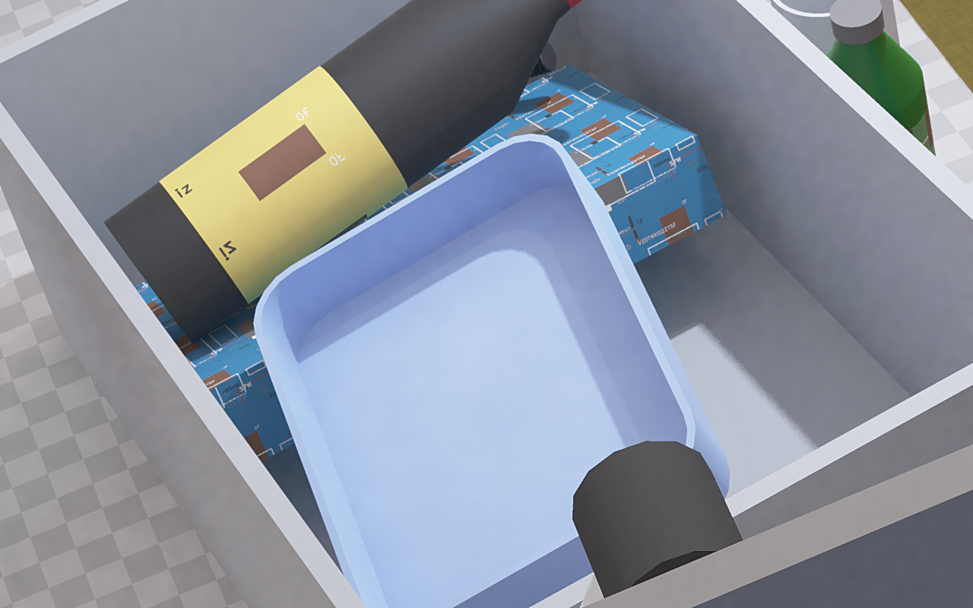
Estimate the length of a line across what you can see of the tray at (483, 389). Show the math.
True size ≈ 20.6 cm
Edge pixels: (307, 474), (653, 307)
Apparent size = sqrt((653 - 307)^2 + (474 - 307)^2) = 384 px
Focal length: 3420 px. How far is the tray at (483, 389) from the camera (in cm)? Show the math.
Distance = focal length * true size / apparent size = 3420 * 20.6 / 384 = 183.5 cm
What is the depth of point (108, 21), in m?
2.045
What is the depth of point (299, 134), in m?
1.958
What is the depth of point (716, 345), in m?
2.042
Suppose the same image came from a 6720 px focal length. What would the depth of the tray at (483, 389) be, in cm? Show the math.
Distance = focal length * true size / apparent size = 6720 * 20.6 / 384 = 360.5 cm
